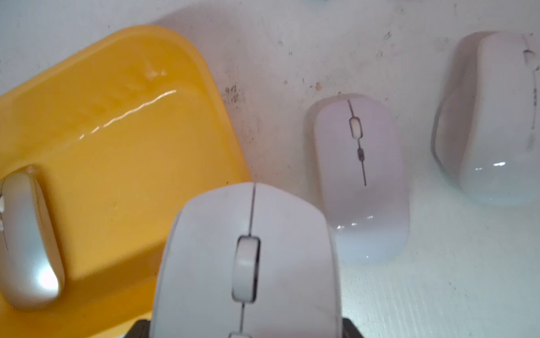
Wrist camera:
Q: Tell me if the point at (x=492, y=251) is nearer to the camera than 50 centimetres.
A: yes
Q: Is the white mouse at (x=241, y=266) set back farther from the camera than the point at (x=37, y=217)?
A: no
